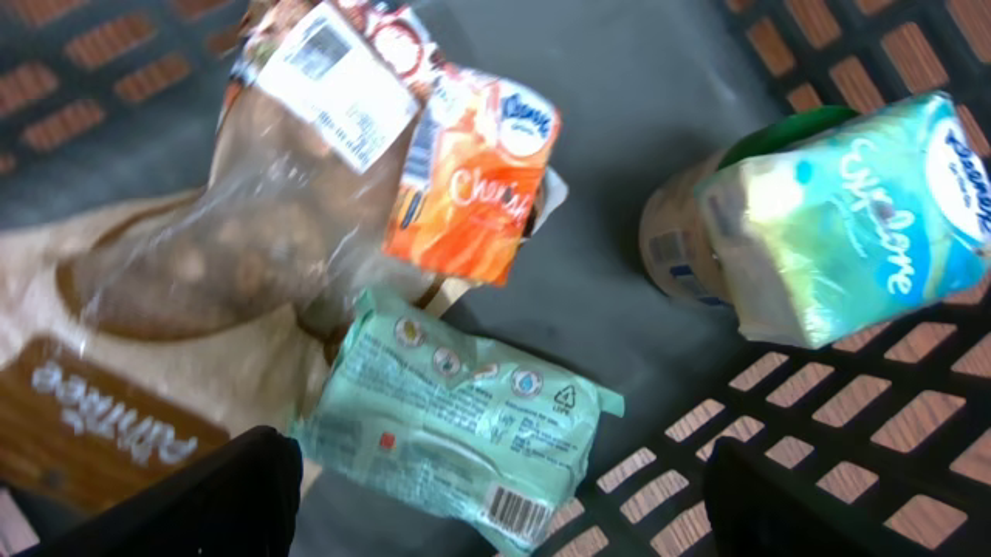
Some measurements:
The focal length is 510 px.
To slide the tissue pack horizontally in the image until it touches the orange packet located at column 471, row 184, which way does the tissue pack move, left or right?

Left.

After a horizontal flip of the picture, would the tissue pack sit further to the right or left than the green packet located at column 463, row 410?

Left.

